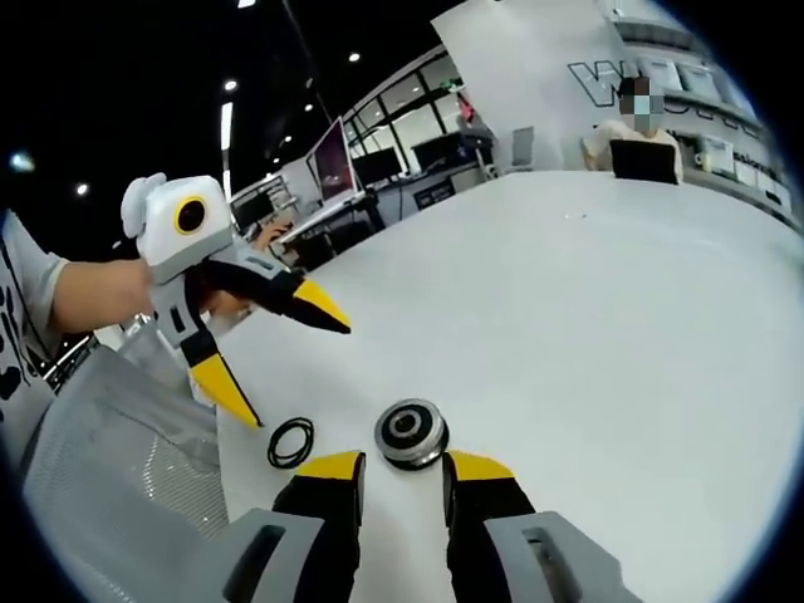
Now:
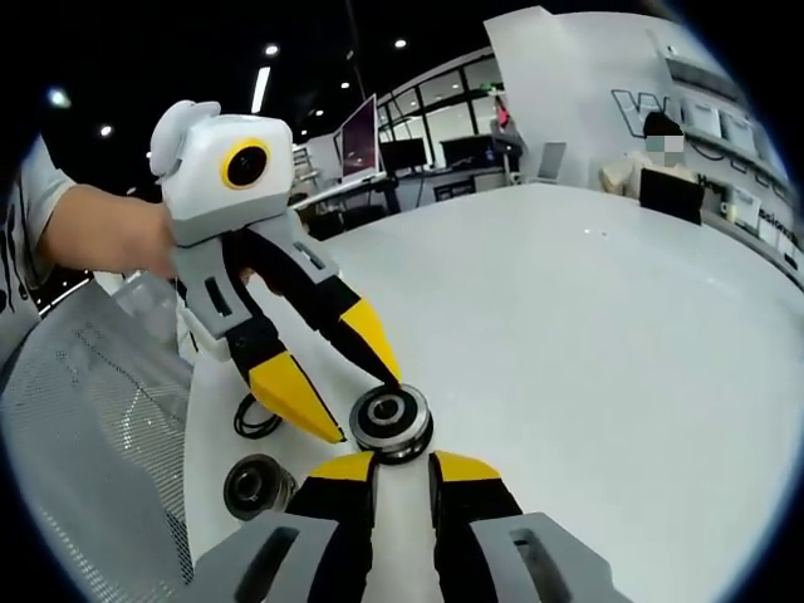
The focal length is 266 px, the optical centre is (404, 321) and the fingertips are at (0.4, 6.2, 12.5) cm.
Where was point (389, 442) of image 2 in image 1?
[410, 452]
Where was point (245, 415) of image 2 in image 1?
[277, 447]
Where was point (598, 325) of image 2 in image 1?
[588, 309]
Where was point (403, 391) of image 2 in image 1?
[418, 405]
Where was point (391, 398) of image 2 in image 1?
[408, 413]
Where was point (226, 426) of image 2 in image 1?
[260, 461]
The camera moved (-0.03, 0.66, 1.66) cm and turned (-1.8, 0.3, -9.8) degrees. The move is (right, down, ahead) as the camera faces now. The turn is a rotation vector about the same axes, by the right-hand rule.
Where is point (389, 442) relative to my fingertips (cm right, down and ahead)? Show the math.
In image 1: (410, 452)
Lens distortion: small
Without the rotation = (410, 452) rotated by (1.8, -0.3, 9.8) degrees = (387, 441)
Shift in x = 387 - 389 = -2 px, too small to triangulate
Estimated depth: about 11.4 cm
Right of the camera: about -0.7 cm
Down from the camera: about 5.6 cm
Offset = (right, down, depth) - fingertips = (-0.7, 5.6, 11.4) - (0.4, 6.2, 12.5) = (-1.1, -0.6, -1.1) cm
Between the fingers? yes
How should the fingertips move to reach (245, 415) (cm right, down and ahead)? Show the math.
In image 1: (277, 447)
Lens distortion: too large to triangulate
Estimated depth: about 16.6 cm
Right of the camera: about -11.9 cm
Down from the camera: about 7.1 cm
Offset = (right, down, depth) - fingertips = (-11.9, 7.1, 16.6) - (0.4, 6.2, 12.5) = (-12.3, 0.9, 4.1) cm
Between the fingers? no
